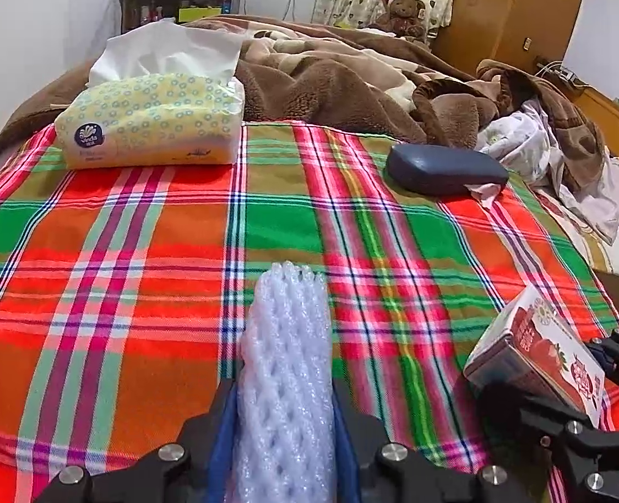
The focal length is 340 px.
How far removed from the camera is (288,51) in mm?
693

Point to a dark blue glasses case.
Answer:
[446, 169]

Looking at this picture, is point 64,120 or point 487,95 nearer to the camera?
point 64,120

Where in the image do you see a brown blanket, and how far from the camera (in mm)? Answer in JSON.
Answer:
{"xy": [344, 75], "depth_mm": 443}

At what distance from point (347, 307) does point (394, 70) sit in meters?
0.697

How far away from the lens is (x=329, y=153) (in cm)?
27.5

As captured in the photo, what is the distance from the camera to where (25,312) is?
0.119m

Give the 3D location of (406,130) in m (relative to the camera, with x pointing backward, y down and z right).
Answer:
(-0.446, -0.174, 0.138)

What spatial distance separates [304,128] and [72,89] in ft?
1.000

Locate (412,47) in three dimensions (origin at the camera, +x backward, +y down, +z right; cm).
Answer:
(-120.8, -88.1, 44.5)

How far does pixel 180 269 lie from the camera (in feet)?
0.520

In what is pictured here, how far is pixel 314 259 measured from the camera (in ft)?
0.592

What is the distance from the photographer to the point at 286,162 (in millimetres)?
253

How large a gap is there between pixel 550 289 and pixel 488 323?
0.099m

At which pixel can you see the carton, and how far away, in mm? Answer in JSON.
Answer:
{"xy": [537, 350], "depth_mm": 114}

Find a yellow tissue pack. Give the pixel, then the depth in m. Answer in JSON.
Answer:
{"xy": [151, 122], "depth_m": 0.200}

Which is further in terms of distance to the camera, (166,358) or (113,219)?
(113,219)

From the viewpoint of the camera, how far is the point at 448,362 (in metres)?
0.149

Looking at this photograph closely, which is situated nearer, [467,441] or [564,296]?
[467,441]

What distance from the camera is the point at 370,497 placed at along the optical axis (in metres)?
0.058

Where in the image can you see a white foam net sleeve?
(286, 356)

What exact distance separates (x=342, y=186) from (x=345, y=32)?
1.358 metres

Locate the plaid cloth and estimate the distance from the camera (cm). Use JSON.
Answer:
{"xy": [96, 273], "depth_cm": 14.6}
